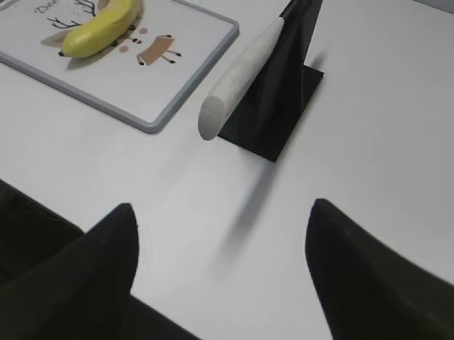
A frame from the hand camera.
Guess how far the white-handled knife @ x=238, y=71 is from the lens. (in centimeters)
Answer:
Roughly 24.8 centimeters from the viewpoint.
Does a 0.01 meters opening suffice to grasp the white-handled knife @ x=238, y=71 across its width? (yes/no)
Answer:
no
